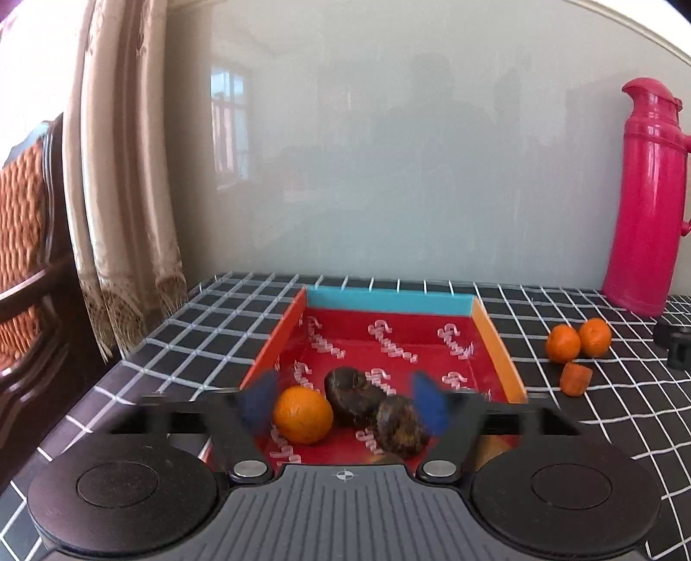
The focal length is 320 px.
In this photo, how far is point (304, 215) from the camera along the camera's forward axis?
51.3cm

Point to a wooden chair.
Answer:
(26, 259)

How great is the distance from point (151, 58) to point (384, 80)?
395 millimetres

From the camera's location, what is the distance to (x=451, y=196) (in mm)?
461

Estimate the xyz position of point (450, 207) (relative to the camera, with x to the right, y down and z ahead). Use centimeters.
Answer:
(16.3, -14.0, 46.9)

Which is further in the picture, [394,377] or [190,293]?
[190,293]

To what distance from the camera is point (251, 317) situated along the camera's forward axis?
0.379 metres

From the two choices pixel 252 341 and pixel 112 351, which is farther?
pixel 112 351

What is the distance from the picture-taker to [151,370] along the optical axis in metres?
0.276

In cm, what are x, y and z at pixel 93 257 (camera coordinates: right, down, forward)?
(-42.8, -6.9, 42.2)

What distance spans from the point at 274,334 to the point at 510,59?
52.0cm

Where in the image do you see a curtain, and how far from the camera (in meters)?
[125,194], 0.437 meters

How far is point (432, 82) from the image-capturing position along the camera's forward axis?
395 millimetres

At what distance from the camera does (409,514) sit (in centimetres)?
4.7

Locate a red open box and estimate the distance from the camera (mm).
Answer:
(497,341), 224 mm

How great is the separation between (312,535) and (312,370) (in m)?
0.244

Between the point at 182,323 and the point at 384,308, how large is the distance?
24.8 centimetres

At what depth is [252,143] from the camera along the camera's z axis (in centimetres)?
47.8

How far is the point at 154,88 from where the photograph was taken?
0.383 metres

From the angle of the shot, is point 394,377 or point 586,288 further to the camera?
point 586,288
